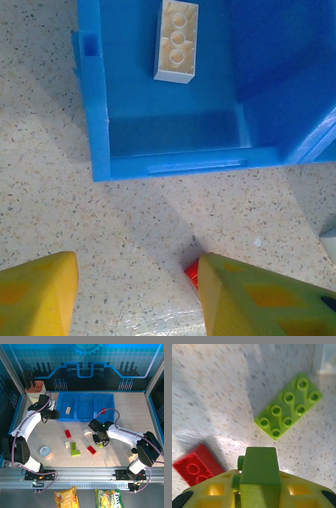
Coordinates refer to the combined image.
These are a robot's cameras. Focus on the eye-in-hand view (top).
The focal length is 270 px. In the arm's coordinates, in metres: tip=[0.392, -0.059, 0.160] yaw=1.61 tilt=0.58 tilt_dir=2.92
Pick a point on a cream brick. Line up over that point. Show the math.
Cream brick: at (176, 40)
Spot straight below the gripper: (110, 221)
Offset right in the image: about 0.051 m
Offset up in the image: about 0.152 m
Image right, in the arm's axes = (cos(yaw), sin(yaw)) = (cos(1.61), sin(1.61)) = (-0.039, 0.999)
Image up, in the arm's axes = (-sin(yaw), cos(yaw)) = (-0.999, -0.039)
Move = offset right * image right + offset up * image up = 0.051 * (-0.039, 0.999) + 0.152 * (-0.999, -0.039) = (-0.154, 0.045) m
Target = tip + move = (0.392, -0.059) + (-0.154, 0.045) = (0.238, -0.014) m
Distance to move = sqrt((-0.154)^2 + 0.045^2) = 0.160 m
Lined up before moving (within 0.02 m)? 0.160 >= 0.02, so no
